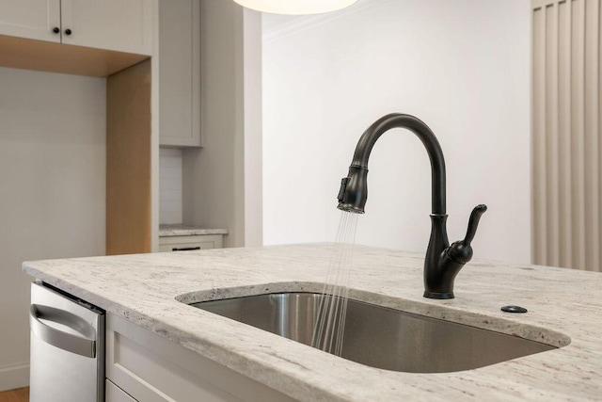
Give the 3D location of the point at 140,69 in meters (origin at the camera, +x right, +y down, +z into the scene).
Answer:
(-0.91, -0.75, 3.41)

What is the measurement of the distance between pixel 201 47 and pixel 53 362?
2.74 meters

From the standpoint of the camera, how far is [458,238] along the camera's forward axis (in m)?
4.77

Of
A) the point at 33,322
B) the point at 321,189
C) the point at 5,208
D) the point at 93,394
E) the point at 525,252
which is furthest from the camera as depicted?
the point at 321,189

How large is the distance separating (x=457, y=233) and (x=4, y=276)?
3239mm

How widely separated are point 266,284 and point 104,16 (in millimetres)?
2273

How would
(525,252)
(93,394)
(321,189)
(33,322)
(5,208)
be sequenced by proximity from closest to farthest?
(93,394), (33,322), (5,208), (525,252), (321,189)

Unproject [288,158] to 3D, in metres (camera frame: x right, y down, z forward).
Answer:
(-0.15, -0.48, 6.89)

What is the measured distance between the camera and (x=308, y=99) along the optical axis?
658cm

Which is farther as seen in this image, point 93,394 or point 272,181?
point 272,181

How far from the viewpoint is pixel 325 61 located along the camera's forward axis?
6.30 meters

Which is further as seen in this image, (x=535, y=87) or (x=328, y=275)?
(x=535, y=87)

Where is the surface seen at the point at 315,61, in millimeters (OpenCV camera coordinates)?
(156, -1488, 6441)

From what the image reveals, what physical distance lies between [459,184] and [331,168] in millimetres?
1777

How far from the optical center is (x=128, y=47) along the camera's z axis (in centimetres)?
323

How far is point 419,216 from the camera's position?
5164 mm

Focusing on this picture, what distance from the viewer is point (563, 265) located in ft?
12.3

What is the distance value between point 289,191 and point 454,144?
96.9 inches

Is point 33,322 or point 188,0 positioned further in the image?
point 188,0

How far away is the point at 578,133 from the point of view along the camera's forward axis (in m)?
3.61

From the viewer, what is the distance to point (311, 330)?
4.78 ft

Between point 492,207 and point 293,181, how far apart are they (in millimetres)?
2784

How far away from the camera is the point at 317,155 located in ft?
21.1
